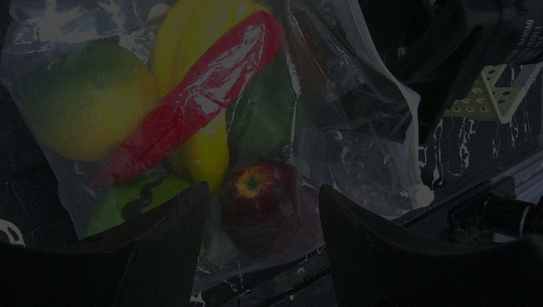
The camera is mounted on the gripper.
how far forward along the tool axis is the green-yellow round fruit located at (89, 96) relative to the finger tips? To be level with the green-yellow round fruit located at (89, 96), the gripper must still advance 43 mm.
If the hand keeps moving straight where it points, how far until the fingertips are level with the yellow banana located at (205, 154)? To be level with the yellow banana located at (205, 154), the gripper must still advance 21 mm.
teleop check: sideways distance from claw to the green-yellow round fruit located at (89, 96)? For the fingers to line up with the green-yellow round fruit located at (89, 96), the hand should shift 97 mm left.
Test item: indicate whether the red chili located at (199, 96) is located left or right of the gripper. To center on the red chili located at (199, 96), the arm must translate left.
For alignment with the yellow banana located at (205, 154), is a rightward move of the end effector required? nope
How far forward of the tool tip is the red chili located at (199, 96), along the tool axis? Along the tool axis, the red chili located at (199, 96) sits beyond the tool tip by 36 mm.
